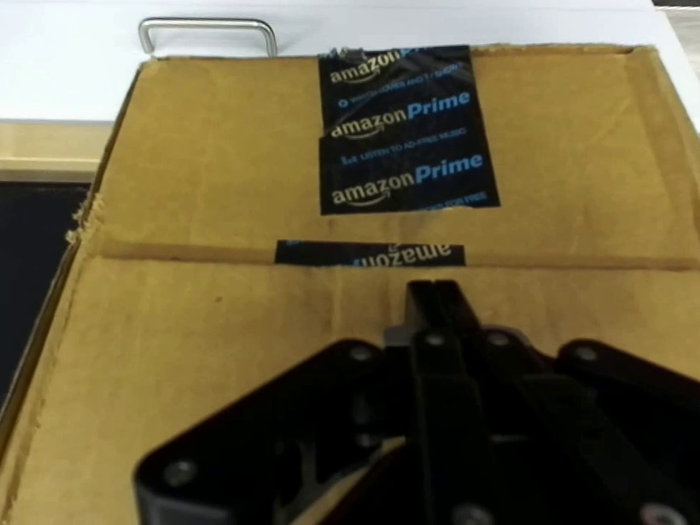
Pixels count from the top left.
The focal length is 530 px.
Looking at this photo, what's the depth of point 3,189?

The depth is 35.6cm.

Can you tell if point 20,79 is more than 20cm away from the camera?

Yes.

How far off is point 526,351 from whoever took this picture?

I'd estimate 12.5cm.

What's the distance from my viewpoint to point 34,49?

Around 43.4cm.

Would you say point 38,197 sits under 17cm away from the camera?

No.

